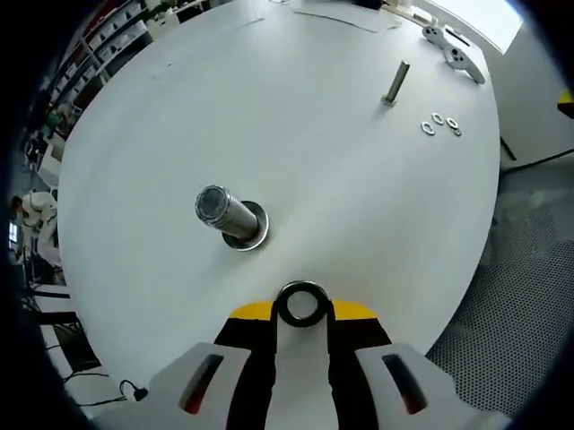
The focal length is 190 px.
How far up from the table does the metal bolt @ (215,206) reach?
2.6 inches
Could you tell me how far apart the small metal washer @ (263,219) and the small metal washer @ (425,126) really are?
8.1 inches
